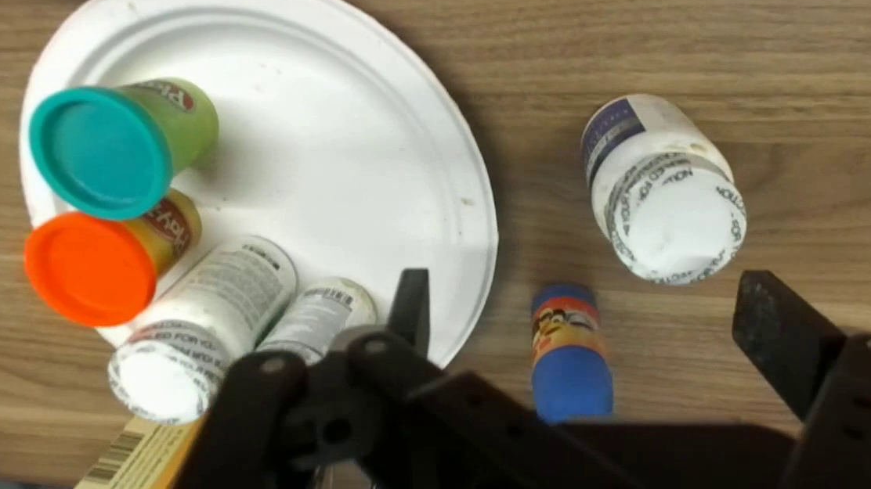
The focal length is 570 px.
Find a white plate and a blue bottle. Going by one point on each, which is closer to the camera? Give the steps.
White plate: pixel (355, 137), depth ≈ 25.7 cm
Blue bottle: pixel (572, 386), depth ≈ 21.6 cm
Comparison: 21.6 < 25.7
Answer: blue bottle
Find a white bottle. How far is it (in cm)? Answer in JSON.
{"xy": [677, 215], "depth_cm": 17.0}
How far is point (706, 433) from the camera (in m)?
0.094
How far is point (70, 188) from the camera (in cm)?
22.0
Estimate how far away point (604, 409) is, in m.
0.216
